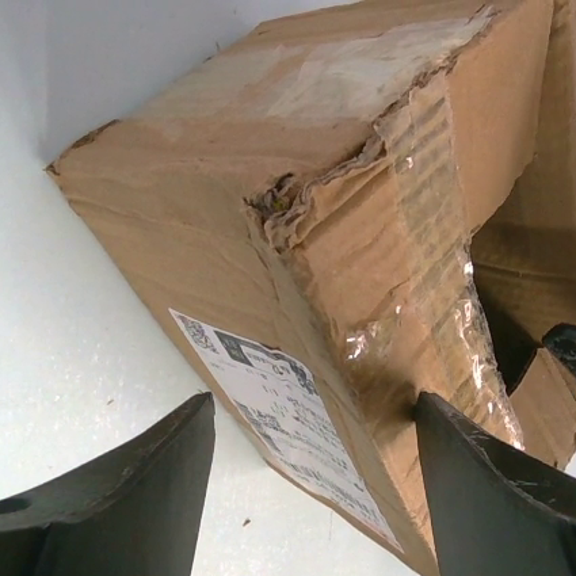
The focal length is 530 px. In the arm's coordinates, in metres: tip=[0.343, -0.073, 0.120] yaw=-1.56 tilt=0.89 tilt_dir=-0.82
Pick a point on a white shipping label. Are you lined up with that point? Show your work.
White shipping label: pixel (270, 386)
Where the gripper would land if it went straight down: (307, 393)
Offset right in the picture ≈ 0.004 m
Offset up in the picture ≈ -0.007 m
Picture right, in the arm's axes = (cos(yaw), sin(yaw)) = (cos(-1.56), sin(-1.56)) = (0.011, -1.000)
Picture up, in the arm's axes = (-sin(yaw), cos(yaw)) = (1.000, 0.011)
Move = offset right · picture right + offset up · picture up = 0.004 · (0.011, -1.000) + (-0.007) · (1.000, 0.011) = (-0.007, -0.004) m
Goal = tip + move = (0.343, -0.073) + (-0.007, -0.004) = (0.336, -0.077) m
Distance to move = √((-0.007)² + (-0.004)²) = 0.008 m
Lined up (within 0.02 m)? 0.008 < 0.02, so yes
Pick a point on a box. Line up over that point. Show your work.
Box: pixel (343, 210)
Where the gripper would land if it went straight down: (307, 393)
Offset right in the picture ≈ -0.015 m, ignoring height (the point only appears right of the landing spot because of the viewpoint)
Offset up in the picture ≈ 0.053 m
Picture right, in the arm's axes = (cos(yaw), sin(yaw)) = (cos(-1.56), sin(-1.56)) = (0.011, -1.000)
Picture up, in the arm's axes = (-sin(yaw), cos(yaw)) = (1.000, 0.011)
Move = offset right · picture right + offset up · picture up = -0.015 · (0.011, -1.000) + 0.053 · (1.000, 0.011) = (0.053, 0.016) m
Goal = tip + move = (0.343, -0.073) + (0.053, 0.016) = (0.396, -0.057) m
Distance to move = √(0.053² + 0.016²) = 0.055 m
Lined up to begin with (within 0.02 m)? 0.055 ≥ 0.02, so no
